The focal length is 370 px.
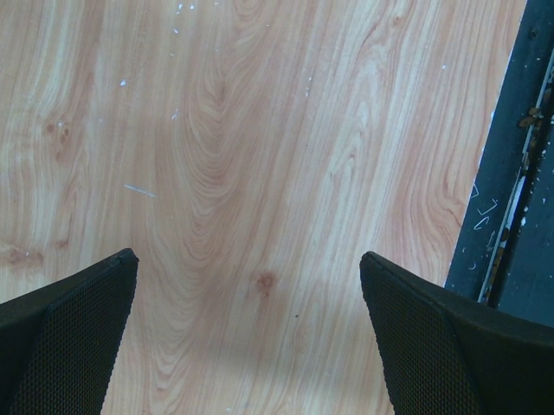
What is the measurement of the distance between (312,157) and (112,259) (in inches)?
5.99

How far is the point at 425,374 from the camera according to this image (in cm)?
9.7

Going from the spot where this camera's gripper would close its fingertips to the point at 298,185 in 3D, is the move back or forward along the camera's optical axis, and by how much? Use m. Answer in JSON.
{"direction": "forward", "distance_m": 0.097}

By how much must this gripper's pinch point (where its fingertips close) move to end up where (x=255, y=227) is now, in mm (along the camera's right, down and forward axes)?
(-2, -7, 98)

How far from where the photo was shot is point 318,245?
0.249 metres

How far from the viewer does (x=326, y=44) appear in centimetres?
23.9

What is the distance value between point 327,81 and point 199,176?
10.2 cm

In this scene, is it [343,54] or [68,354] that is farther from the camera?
[343,54]

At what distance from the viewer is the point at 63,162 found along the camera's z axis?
0.240 metres

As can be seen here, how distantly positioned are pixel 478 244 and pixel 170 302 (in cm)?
21.7

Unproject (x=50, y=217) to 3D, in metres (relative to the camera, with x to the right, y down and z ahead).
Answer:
(-0.154, 0.007, 0.243)

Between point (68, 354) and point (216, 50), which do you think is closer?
point (68, 354)

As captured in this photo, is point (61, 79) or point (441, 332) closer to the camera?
point (441, 332)

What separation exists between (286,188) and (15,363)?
19.0cm

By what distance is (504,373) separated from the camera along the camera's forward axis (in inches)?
2.71

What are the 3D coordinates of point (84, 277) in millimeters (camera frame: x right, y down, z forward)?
(-57, 21, 106)

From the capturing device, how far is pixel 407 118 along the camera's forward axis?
24.4 cm

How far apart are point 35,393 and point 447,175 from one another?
24.3 centimetres

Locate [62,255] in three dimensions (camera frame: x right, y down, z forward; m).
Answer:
(-0.147, 0.033, 0.245)

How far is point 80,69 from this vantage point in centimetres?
23.6

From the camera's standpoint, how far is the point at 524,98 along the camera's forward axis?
0.260 m

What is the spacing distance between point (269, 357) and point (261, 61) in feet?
0.644

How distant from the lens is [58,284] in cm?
9.9

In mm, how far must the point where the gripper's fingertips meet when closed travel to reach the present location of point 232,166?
107

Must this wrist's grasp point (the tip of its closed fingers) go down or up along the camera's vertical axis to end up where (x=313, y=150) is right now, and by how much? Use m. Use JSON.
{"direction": "up", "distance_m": 0.057}
